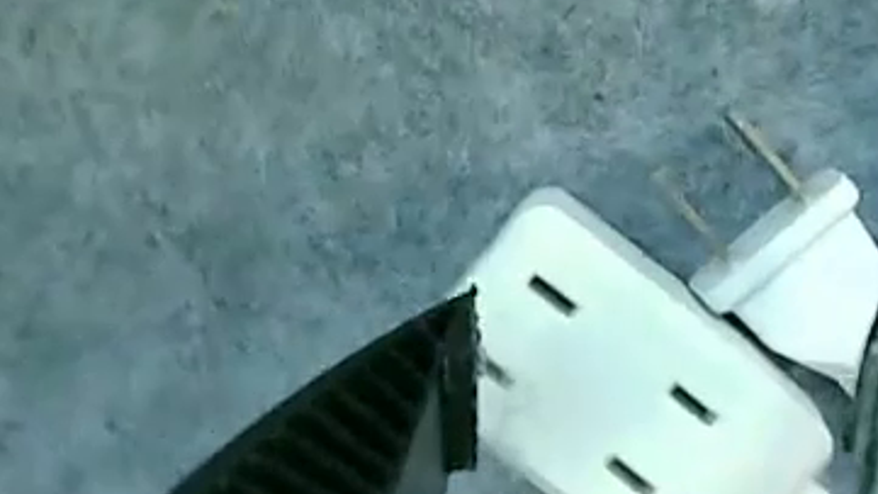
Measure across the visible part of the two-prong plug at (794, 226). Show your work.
Real size ≈ 2.3 cm
Edge pixels: (742, 320), (827, 170)
Apparent size = √((827 - 742)² + (320 - 170)²) = 172 px
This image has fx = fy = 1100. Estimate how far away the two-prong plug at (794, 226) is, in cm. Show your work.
Depth = focal length × real size / apparent size = 1100 × 2.3 / 172 = 14.7 cm
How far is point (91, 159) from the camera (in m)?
0.155
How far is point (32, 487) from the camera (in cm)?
15.8
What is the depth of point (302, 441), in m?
0.105
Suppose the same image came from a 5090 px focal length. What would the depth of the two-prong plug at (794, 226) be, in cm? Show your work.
Depth = focal length × real size / apparent size = 5090 × 2.3 / 172 = 68.1 cm
